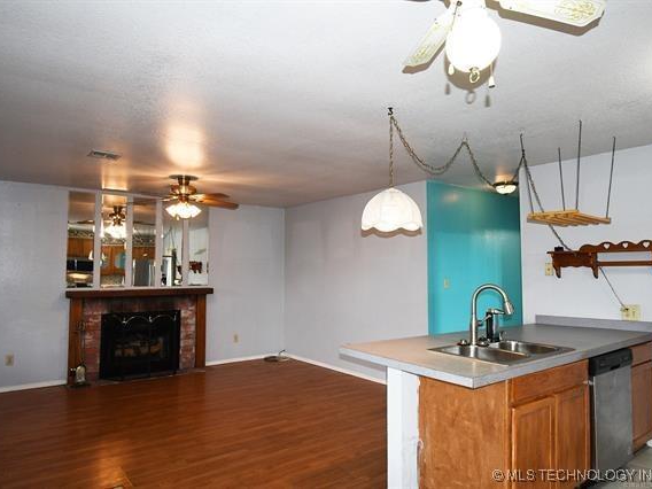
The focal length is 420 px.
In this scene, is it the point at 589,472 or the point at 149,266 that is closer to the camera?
the point at 589,472

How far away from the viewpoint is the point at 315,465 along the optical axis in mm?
2975

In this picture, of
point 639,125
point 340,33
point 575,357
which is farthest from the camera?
point 639,125

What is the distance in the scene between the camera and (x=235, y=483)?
8.91 ft

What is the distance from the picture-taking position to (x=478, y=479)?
6.89ft

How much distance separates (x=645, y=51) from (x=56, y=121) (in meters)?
3.44

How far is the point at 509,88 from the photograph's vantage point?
2.35m

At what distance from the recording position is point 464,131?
3.07 meters

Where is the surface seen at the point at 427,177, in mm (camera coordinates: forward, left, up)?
(4616, -1116, 737)

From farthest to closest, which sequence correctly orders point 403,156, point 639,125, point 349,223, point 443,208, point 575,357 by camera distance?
1. point 349,223
2. point 443,208
3. point 403,156
4. point 639,125
5. point 575,357

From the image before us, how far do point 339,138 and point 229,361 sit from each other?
435 centimetres

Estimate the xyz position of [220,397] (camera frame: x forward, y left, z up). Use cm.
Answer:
(459, 113, -166)

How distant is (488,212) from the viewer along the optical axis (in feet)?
17.7

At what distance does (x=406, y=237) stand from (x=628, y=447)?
9.17 ft

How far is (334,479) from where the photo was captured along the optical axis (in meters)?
2.77

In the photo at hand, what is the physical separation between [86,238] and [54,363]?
5.10 ft

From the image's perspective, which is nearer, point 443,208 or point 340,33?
point 340,33

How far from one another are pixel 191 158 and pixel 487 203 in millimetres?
3636

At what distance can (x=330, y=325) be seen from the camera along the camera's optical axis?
604cm

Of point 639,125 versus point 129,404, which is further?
point 129,404

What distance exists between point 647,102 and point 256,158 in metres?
2.92

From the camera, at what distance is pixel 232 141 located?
3.35 m

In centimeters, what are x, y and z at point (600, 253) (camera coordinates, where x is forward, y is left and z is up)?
(351, -231, -7)
